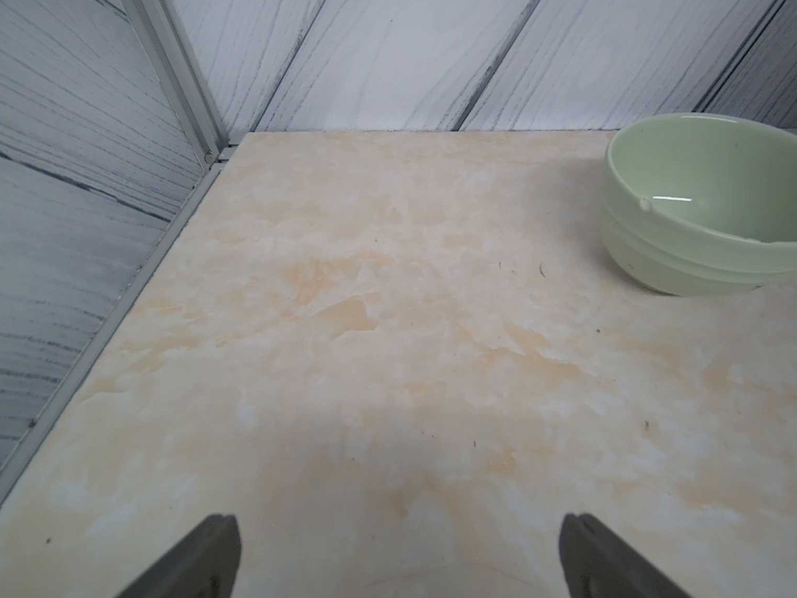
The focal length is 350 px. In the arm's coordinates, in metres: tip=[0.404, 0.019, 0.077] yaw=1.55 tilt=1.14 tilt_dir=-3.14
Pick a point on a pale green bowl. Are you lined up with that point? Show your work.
Pale green bowl: at (728, 203)
Spot straight below the gripper: (394, 554)
Gap right in the picture ≈ 0.210 m
Gap up in the picture ≈ 0.169 m
Picture right, in the arm's axes = (cos(yaw), sin(yaw)) = (cos(1.55), sin(1.55)) = (0.021, 1.000)
Picture up, in the arm's axes = (-sin(yaw), cos(yaw)) = (-1.000, 0.021)
Move = gap right · picture right + gap up · picture up = 0.210 · (0.021, 1.000) + 0.169 · (-1.000, 0.021) = (-0.165, 0.214) m
New position = tip + move = (0.404, 0.019) + (-0.165, 0.214) = (0.239, 0.233) m
Distance to move = √((-0.165)² + 0.214²) = 0.270 m
Lined up (within 0.02 m)? 0.270 ≥ 0.02, so no
